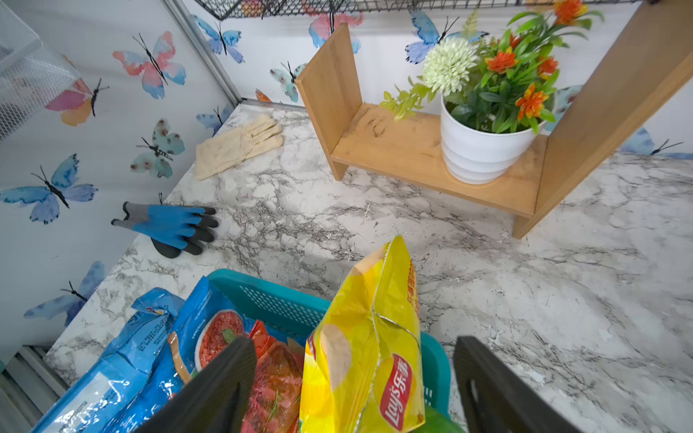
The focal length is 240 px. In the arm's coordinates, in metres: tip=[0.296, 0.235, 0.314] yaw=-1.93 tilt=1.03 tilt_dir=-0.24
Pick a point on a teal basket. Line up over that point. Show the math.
Teal basket: at (290, 310)
Spot straight below the gripper: (371, 361)
Gap right in the picture ≈ -0.138 m
Gap up in the picture ≈ 0.068 m
Picture right, in the arm's axes = (cos(yaw), sin(yaw)) = (cos(-1.93), sin(-1.93)) = (-0.352, -0.936)
Picture up, in the arm's axes = (-sin(yaw), cos(yaw)) = (0.936, -0.352)
Move = gap right × picture right + gap up × picture up = -0.138 × (-0.352, -0.936) + 0.068 × (0.936, -0.352) = (0.112, 0.105) m
New position = tip + move = (0.296, 0.235) + (0.112, 0.105) = (0.408, 0.340) m
Length of the move = √(0.112² + 0.105²) = 0.154 m
Lined up to begin with (within 0.02 m)? 0.154 ≥ 0.02, so no
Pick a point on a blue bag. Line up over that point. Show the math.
Blue bag: at (102, 393)
Spot straight below the gripper: (371, 361)
Gap right in the picture ≈ -0.260 m
Gap up in the picture ≈ -0.024 m
Picture right, in the arm's axes = (cos(yaw), sin(yaw)) = (cos(-1.93), sin(-1.93)) = (-0.352, -0.936)
Picture up, in the arm's axes = (-sin(yaw), cos(yaw)) = (0.936, -0.352)
Move = gap right × picture right + gap up × picture up = -0.260 × (-0.352, -0.936) + (-0.024) × (0.936, -0.352) = (0.069, 0.252) m
New position = tip + move = (0.296, 0.235) + (0.069, 0.252) = (0.365, 0.487) m
Length of the move = √(0.069² + 0.252²) = 0.261 m
Lined up to begin with (within 0.02 m)? 0.261 ≥ 0.02, so no
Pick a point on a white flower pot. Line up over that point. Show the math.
White flower pot: at (480, 154)
Spot straight below the gripper: (371, 361)
Gap right in the picture ≈ 0.138 m
Gap up in the picture ≈ 0.218 m
Picture right, in the arm's axes = (cos(yaw), sin(yaw)) = (cos(-1.93), sin(-1.93)) = (-0.352, -0.936)
Picture up, in the arm's axes = (-sin(yaw), cos(yaw)) = (0.936, -0.352)
Move = gap right × picture right + gap up × picture up = 0.138 × (-0.352, -0.936) + 0.218 × (0.936, -0.352) = (0.155, -0.206) m
New position = tip + move = (0.296, 0.235) + (0.155, -0.206) = (0.451, 0.029) m
Length of the move = √(0.155² + (-0.206)²) = 0.258 m
Lined up to begin with (within 0.02 m)? 0.258 ≥ 0.02, so no
